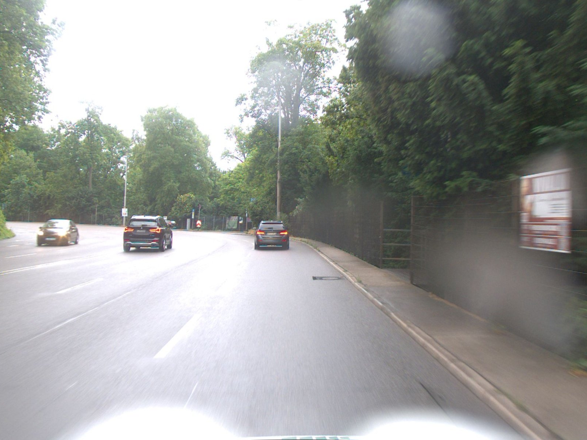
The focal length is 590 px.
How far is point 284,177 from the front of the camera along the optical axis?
5289cm

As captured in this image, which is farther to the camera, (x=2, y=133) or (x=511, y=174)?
(x=2, y=133)

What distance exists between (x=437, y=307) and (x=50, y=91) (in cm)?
5071

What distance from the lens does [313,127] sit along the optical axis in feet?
182

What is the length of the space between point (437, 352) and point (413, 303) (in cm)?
342

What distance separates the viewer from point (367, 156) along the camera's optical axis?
19.4 metres

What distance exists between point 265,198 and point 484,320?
1971 inches

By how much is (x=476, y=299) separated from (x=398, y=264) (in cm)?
974

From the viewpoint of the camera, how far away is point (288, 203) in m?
53.7

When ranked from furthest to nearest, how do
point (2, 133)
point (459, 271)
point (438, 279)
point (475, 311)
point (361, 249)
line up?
point (2, 133)
point (361, 249)
point (438, 279)
point (459, 271)
point (475, 311)

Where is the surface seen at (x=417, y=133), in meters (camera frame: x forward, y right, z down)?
(11.24, 2.36, -1.57)

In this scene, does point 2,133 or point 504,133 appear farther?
point 2,133

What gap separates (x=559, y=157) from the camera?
7849 millimetres

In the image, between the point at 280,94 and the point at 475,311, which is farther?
the point at 280,94

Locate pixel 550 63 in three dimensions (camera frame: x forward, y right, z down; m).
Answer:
(7.79, 3.40, -1.97)

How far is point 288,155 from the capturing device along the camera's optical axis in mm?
51806

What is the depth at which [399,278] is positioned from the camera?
14462 millimetres

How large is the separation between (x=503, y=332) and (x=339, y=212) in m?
22.1

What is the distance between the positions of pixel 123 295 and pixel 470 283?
677 centimetres

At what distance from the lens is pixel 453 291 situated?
10.2 metres

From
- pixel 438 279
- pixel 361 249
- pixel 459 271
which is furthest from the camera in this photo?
pixel 361 249

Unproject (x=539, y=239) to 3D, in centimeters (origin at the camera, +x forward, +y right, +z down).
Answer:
(813, 338, 25)

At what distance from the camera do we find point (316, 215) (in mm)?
41026
